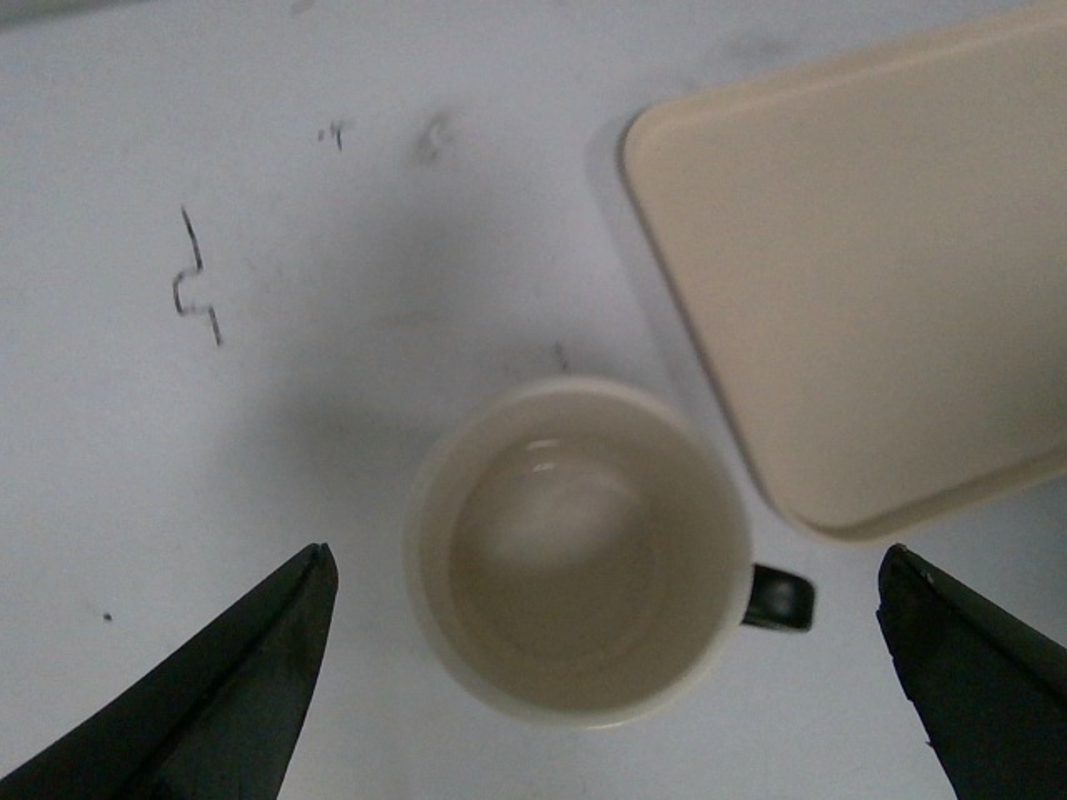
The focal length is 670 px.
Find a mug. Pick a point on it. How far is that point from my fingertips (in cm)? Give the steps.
Where the fingertips would meet: pixel (591, 550), depth ≈ 10.2 cm
Mug: pixel (584, 575), depth ≈ 25.8 cm
Forward = object depth - fingertip depth = 25.8 - 10.2 = 15.6 cm
Right of the fingertips ≈ 1.1 cm
Down from the fingertips ≈ 4.3 cm
Straight-line distance = √(forward² + right² + down²) = √(15.6² + 1.1² + 4.3²) = 16.2 cm
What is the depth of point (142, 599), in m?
0.25
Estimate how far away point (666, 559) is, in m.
0.25
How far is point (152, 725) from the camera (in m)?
0.07
